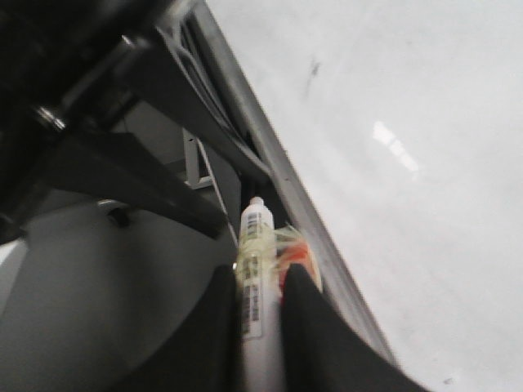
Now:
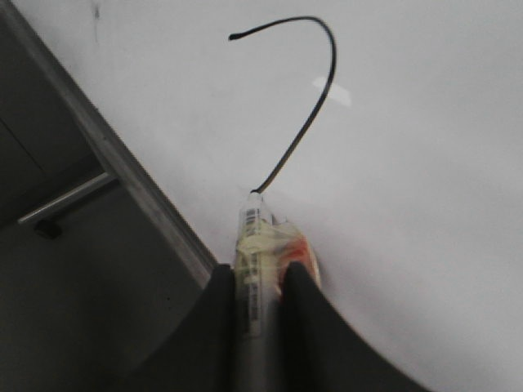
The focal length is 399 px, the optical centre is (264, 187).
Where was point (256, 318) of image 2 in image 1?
moved
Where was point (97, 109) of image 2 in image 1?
[286, 151]
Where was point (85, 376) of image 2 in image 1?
[108, 368]
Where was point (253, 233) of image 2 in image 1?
moved
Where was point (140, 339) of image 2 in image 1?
hidden
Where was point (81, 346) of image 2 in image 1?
[113, 338]
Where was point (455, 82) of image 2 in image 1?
out of view
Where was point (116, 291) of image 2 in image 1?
[160, 296]
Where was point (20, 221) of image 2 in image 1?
[99, 203]
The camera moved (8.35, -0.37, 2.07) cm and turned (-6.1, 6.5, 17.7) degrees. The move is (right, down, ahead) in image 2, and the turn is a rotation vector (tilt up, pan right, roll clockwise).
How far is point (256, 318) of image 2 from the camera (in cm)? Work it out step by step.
In image 1: it moved, so can't triangulate
Depth by eye ≈ 9.7 cm
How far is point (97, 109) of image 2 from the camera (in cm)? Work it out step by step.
In image 1: (286, 151)
Lens distortion: small
Corrected for the turn = (286, 151) rotated by (6.1, -6.5, -17.7) degrees = (223, 110)
Disparity in x = 223 - 97 = 126 px
Pixels from centre = 223 - 264 = -41 px
Depth = (focal length * move right - pixels from centre * move ahead) / disparity = (399 * 8.35 - (-41) * 2.07) / 126 = (3331.65 - (-84.87)) / 126 = 3416.52 / 126 = 27.1 cm
